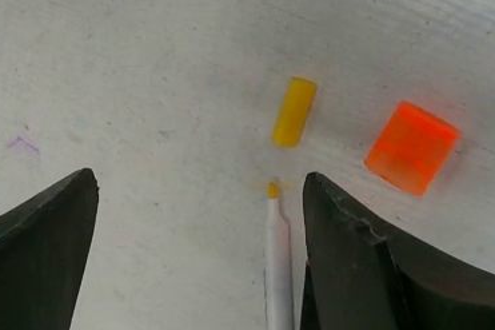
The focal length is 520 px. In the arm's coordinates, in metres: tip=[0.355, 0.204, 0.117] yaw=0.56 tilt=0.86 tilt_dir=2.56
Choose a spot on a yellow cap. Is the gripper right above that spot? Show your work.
Yellow cap: at (298, 100)
Going straight down, the gripper lands at: (300, 138)
Offset right in the image ≈ -0.001 m
Offset up in the image ≈ 0.017 m
Image right, in the arm's axes = (cos(yaw), sin(yaw)) = (cos(0.56), sin(0.56)) = (0.847, 0.531)
Image up, in the arm's axes = (-sin(yaw), cos(yaw)) = (-0.531, 0.847)
Move = offset right * image right + offset up * image up = -0.001 * (0.847, 0.531) + 0.017 * (-0.531, 0.847) = (-0.010, 0.014) m
New position = tip + move = (0.355, 0.204) + (-0.010, 0.014) = (0.345, 0.218) m
Length of the move = sqrt((-0.010)^2 + 0.014^2) = 0.017 m
Lined up (within 0.02 m)? 0.017 < 0.02, so yes
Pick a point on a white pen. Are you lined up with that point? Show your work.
White pen: at (278, 231)
Going straight down, the gripper lands at: (300, 138)
Offset right in the image ≈ -0.010 m
Offset up in the image ≈ -0.046 m
Image right, in the arm's axes = (cos(yaw), sin(yaw)) = (cos(0.56), sin(0.56)) = (0.847, 0.531)
Image up, in the arm's axes = (-sin(yaw), cos(yaw)) = (-0.531, 0.847)
Move = offset right * image right + offset up * image up = -0.010 * (0.847, 0.531) + (-0.046) * (-0.531, 0.847) = (0.016, -0.044) m
New position = tip + move = (0.355, 0.204) + (0.016, -0.044) = (0.371, 0.160) m
Length of the move = sqrt(0.016^2 + (-0.044)^2) = 0.047 m
Lined up (within 0.02 m)? 0.047 >= 0.02, so no
